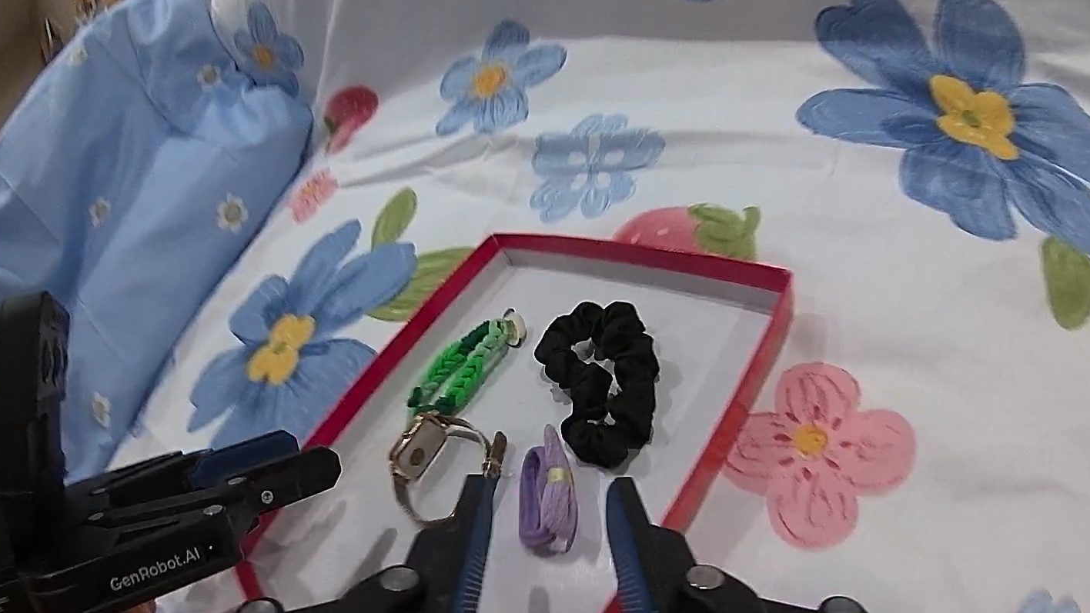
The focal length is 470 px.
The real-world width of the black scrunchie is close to 4.4 cm.
